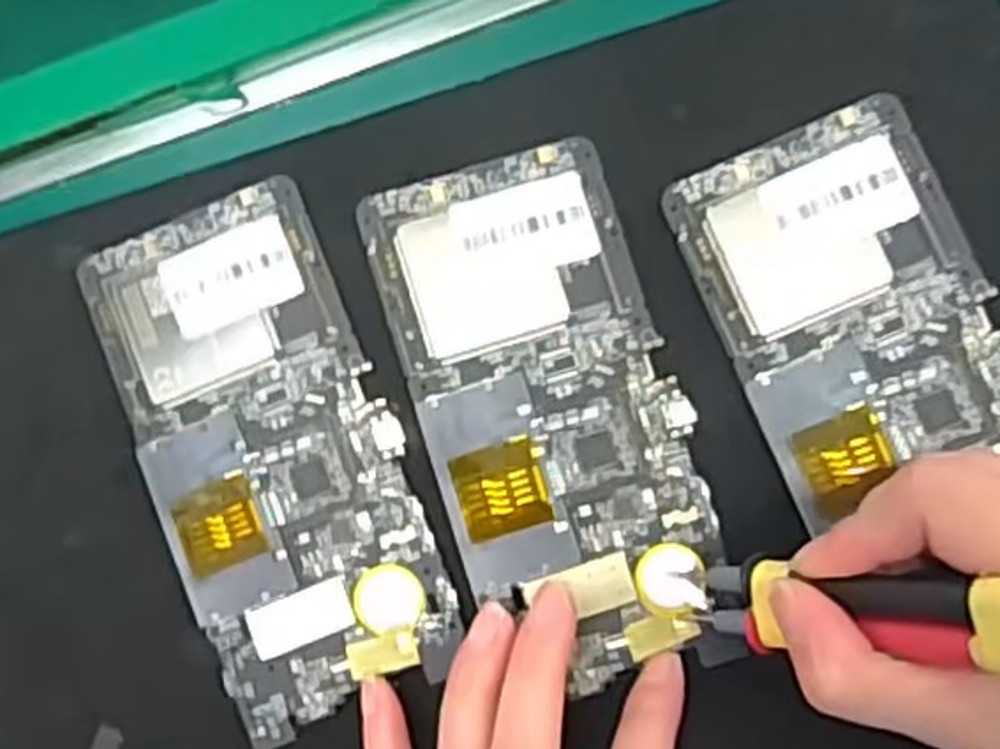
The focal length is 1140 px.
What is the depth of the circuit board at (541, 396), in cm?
32.5
